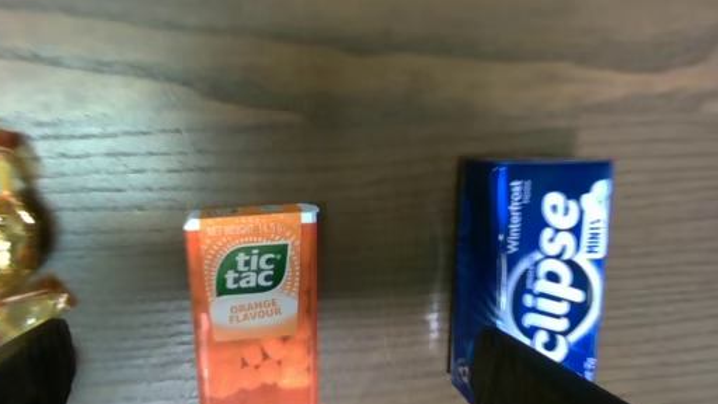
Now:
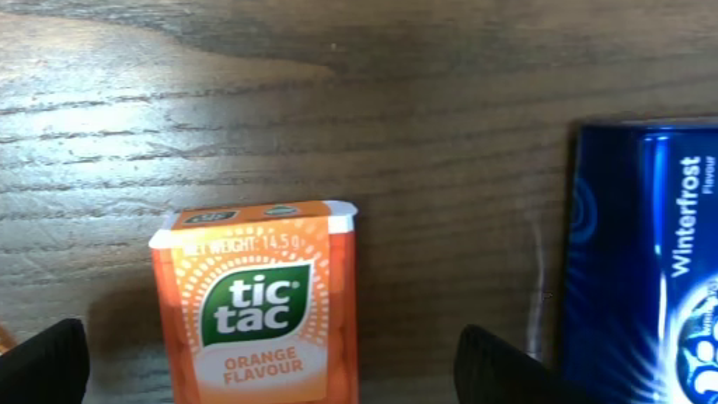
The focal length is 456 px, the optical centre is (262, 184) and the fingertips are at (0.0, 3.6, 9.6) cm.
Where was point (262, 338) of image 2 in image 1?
[256, 292]
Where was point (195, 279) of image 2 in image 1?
[213, 251]
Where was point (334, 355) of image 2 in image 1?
[302, 307]
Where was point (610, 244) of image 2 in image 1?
[476, 235]
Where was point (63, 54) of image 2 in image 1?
[125, 99]
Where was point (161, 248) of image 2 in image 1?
[192, 230]
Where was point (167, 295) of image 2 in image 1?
[194, 262]
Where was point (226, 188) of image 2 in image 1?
[231, 193]
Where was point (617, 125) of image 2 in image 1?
[481, 160]
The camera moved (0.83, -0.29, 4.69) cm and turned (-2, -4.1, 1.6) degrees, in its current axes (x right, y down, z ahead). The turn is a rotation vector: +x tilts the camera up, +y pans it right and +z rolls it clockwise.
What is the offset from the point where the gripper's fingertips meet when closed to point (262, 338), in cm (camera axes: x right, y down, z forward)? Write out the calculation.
In image 1: (256, 292)
Lens distortion: small
Corrected for the turn = (256, 292) rotated by (2, 4.1, -1.6) degrees = (291, 275)
Disparity in y = 275 - 338 = -63 px
Pixels from centre = 275 - 184 = 91 px
Depth = (focal length * move down - pixels from centre * move ahead) / disparity = (456 * (-0.29) - 91 * 4.69) / (-63) = (-132.24 - 426.79) / (-63) = -559.03 / (-63) = 8.9 cm
Right of the camera = (x - centre x) * depth / focal length = (262 - 262) * 8.9 / 456 = 0.0 cm
Down from the camera = (y - centre y) * depth / focal length = (338 - 184) * 8.9 / 456 = 3.0 cm
Offset = (right, down, depth) - fingertips = (0.0, 3.0, 8.9) - (0.0, 3.6, 9.6) = (0.0, -0.6, -0.7) cm
Between the fingers? yes
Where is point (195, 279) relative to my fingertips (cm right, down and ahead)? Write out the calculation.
In image 1: (213, 251)
Lens distortion: small
Corrected for the turn = (213, 251) rotated by (2, 4.1, -1.6) degrees = (248, 235)
Disparity in x = 248 - 195 = 53 px
Pixels from centre = 248 - 262 = -14 px
Depth = (focal length * move right - pixels from centre * move ahead) / disparity = (456 * 0.83 - (-14) * 4.69) / 53 = (378.48 - (-65.66)) / 53 = 444.14 / 53 = 8.4 cm
Right of the camera = (x - centre x) * depth / focal length = (195 - 262) * 8.4 / 456 = -1.2 cm
Down from the camera = (y - centre y) * depth / focal length = (279 - 184) * 8.4 / 456 = 1.8 cm
Offset = (right, down, depth) - fingertips = (-1.2, 1.8, 8.4) - (0.0, 3.6, 9.6) = (-1.2, -1.8, -1.2) cm
Between the fingers? no
